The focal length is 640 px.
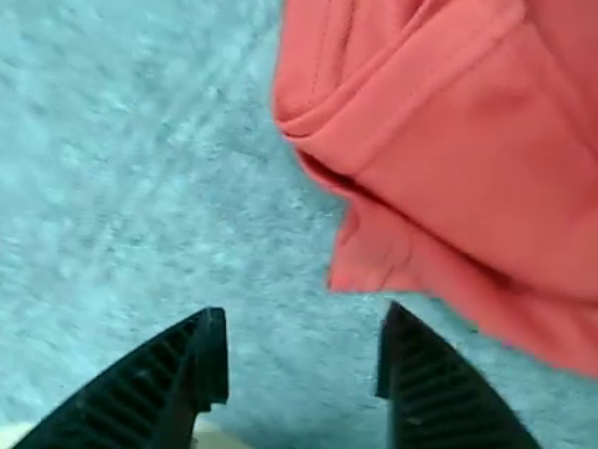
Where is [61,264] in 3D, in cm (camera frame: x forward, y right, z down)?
(21.0, -8.0, 1.3)

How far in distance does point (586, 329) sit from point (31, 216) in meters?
0.187

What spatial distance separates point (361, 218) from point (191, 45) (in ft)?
0.244

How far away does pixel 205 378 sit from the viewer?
121mm

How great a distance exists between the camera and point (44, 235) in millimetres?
206

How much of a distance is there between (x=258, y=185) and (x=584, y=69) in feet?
0.333

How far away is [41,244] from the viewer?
207mm

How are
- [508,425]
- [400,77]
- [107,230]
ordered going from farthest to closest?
[107,230] > [400,77] > [508,425]

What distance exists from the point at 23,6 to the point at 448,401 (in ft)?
0.524

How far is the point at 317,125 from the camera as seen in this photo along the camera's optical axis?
0.180 metres

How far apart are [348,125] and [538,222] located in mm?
67

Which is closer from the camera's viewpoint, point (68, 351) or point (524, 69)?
point (524, 69)

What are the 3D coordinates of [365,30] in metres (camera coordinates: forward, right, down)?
(0.176, 0.018, -0.053)

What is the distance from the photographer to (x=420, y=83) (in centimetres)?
17.8

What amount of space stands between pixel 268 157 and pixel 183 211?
0.033m

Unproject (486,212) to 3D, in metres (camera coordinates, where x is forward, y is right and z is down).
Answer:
(0.196, 0.056, -0.004)

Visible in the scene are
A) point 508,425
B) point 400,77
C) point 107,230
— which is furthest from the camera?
point 107,230

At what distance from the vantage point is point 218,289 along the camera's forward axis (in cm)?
21.7

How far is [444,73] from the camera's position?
0.582 feet

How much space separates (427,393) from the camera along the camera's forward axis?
10.3cm

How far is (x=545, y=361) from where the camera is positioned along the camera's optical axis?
0.237 m

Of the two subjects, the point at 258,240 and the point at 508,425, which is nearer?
the point at 508,425
